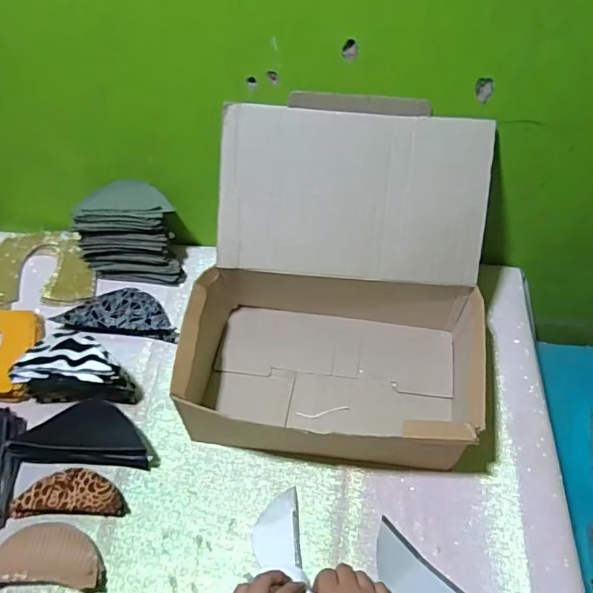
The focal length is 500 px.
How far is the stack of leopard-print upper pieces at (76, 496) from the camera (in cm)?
55.0
